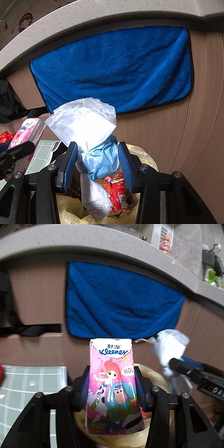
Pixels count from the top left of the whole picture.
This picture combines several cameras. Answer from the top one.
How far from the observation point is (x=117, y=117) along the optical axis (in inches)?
10.97

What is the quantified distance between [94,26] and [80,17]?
3.3cm

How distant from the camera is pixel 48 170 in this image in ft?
0.215

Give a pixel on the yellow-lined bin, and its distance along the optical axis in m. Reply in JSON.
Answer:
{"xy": [143, 155], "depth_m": 0.243}

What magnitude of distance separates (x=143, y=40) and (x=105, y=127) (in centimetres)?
17.1

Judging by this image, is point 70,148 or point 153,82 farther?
point 153,82

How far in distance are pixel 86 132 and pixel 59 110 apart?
44 millimetres

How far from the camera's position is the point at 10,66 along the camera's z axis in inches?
8.88

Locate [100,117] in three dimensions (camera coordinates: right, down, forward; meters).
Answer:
(-0.012, 0.005, 0.121)

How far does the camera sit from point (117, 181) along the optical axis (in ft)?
0.790

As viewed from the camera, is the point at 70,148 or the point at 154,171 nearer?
the point at 154,171

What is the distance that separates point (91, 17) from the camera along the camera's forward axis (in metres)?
0.153

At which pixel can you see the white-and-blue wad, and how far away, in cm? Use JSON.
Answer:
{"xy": [94, 138], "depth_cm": 11.4}

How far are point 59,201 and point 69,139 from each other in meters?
0.154

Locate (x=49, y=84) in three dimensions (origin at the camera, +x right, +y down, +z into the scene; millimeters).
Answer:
(-145, -64, 239)

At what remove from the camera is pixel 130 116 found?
275 mm

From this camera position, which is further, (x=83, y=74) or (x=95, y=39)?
(x=83, y=74)

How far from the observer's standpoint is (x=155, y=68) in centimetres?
20.2

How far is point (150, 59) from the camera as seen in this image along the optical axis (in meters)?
0.196
